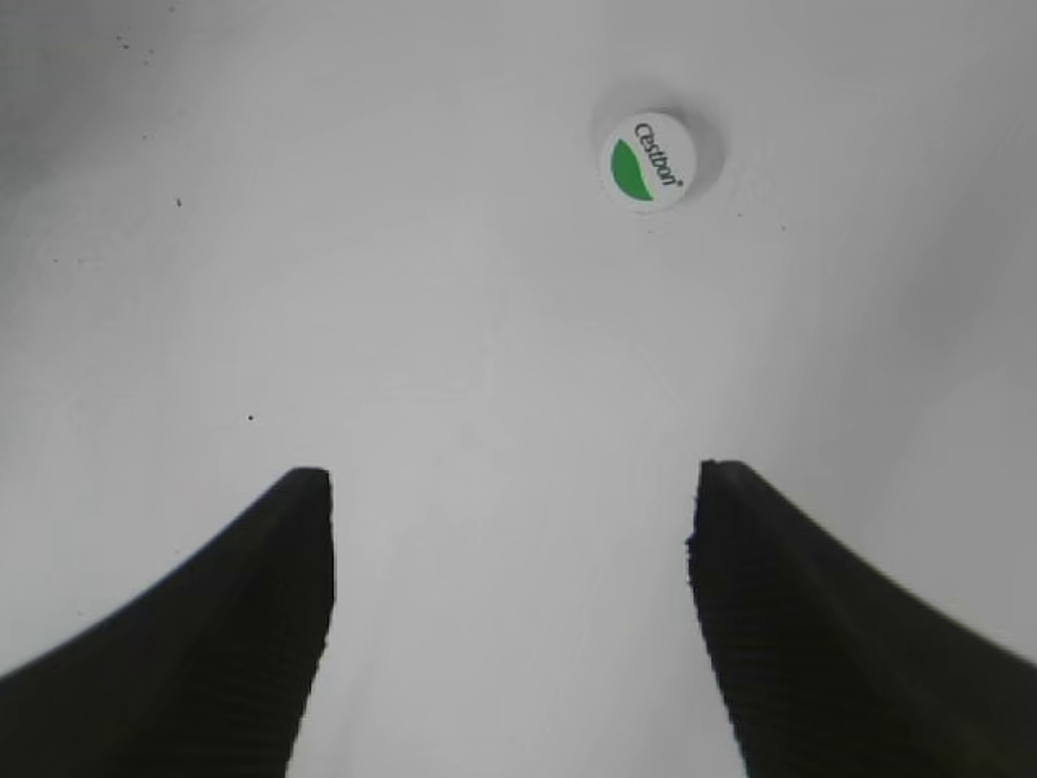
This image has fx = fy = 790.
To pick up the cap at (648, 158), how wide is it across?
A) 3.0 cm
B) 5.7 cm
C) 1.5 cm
A
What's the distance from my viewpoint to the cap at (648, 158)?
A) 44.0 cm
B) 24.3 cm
B
